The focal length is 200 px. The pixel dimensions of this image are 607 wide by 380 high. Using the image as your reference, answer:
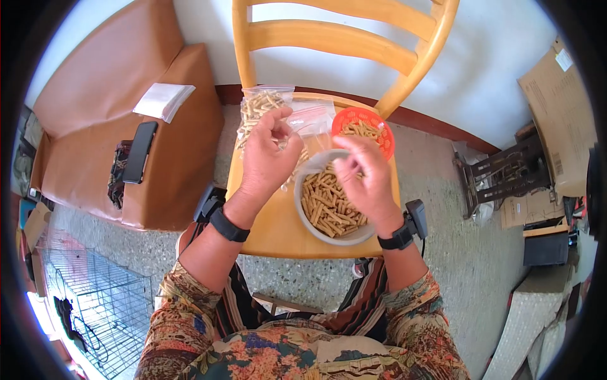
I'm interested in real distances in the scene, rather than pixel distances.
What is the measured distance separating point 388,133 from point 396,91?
4.56 inches

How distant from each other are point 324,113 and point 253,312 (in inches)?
20.58

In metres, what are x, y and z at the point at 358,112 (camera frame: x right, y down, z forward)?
(0.135, -0.206, 0.467)

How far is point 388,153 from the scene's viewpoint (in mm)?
444

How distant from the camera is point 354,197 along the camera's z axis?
0.275m

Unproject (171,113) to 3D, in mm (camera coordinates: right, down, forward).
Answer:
(-336, -195, 367)

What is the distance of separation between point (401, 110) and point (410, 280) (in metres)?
1.045

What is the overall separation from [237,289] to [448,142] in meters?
1.436

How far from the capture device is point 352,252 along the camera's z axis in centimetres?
42.0

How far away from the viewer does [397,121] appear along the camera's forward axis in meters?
1.069

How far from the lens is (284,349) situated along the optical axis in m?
0.216

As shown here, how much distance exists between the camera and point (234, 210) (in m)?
0.250

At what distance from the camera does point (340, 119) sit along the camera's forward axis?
45.2 cm

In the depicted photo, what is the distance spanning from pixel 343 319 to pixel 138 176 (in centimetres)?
58.5

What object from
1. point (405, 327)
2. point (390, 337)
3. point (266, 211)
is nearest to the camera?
point (405, 327)

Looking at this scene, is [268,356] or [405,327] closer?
[268,356]

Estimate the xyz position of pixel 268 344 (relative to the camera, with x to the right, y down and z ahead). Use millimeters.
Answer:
(-58, 229, 222)

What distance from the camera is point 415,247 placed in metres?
0.285

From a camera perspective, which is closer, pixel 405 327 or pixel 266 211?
pixel 405 327

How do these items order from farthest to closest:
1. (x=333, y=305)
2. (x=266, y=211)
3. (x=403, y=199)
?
(x=403, y=199)
(x=333, y=305)
(x=266, y=211)

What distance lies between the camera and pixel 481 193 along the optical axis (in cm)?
79.5

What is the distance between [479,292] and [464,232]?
55.8 centimetres

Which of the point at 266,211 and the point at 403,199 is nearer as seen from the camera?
the point at 266,211
